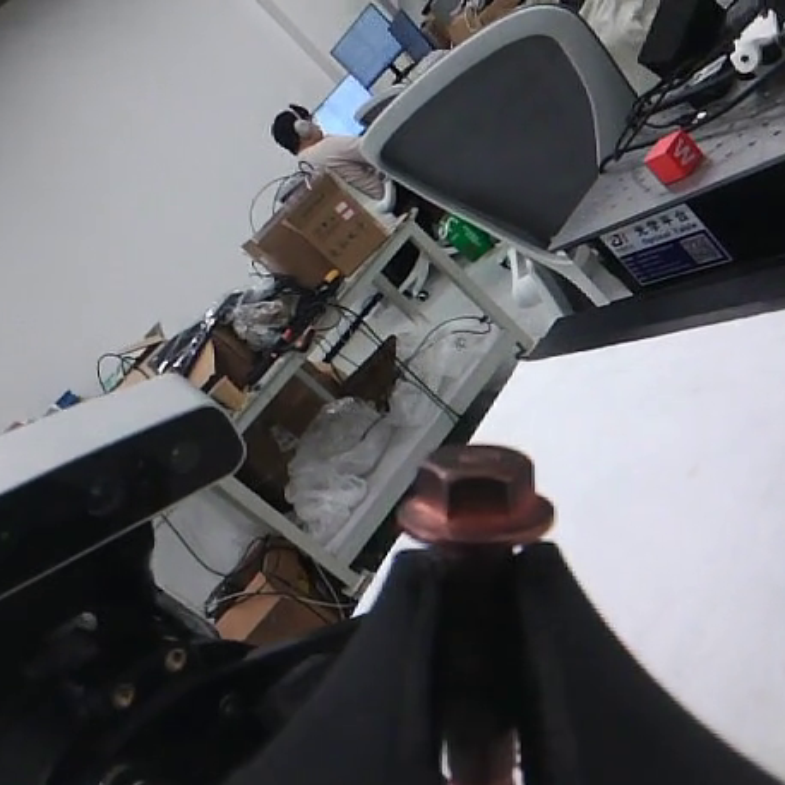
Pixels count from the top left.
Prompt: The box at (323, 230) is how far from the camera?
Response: 2.207 m

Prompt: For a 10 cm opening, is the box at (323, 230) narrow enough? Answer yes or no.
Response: no

